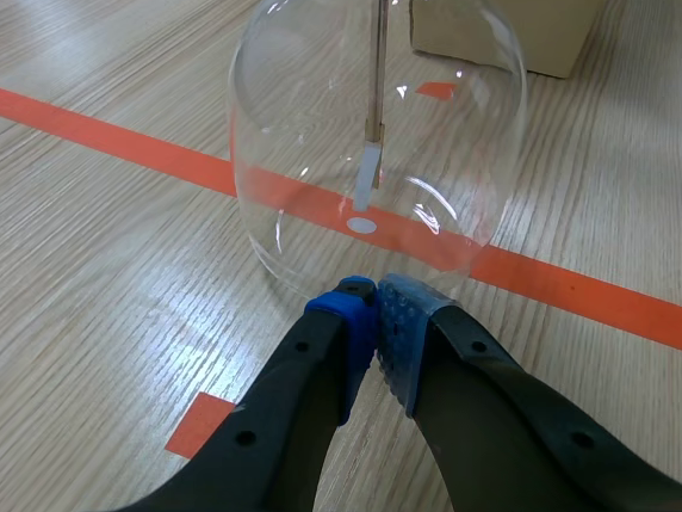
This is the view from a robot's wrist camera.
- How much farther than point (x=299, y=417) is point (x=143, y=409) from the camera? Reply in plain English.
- From the camera, point (x=143, y=409) is more distant than point (x=299, y=417) by 5.4 cm.
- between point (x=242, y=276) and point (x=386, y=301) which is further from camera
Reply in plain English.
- Out of point (x=242, y=276) and point (x=386, y=301), the one further from the camera is point (x=242, y=276).
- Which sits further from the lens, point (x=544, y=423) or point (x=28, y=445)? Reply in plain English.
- Of point (x=28, y=445) and point (x=544, y=423), the more distant from the viewpoint is point (x=28, y=445).
